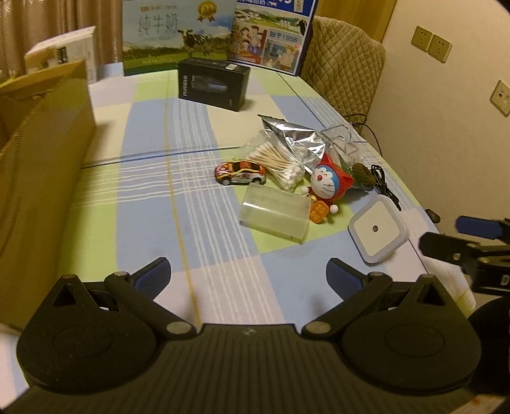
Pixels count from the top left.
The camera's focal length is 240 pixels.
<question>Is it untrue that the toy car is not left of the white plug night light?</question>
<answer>yes</answer>
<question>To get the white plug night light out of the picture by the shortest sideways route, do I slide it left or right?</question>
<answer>right</answer>
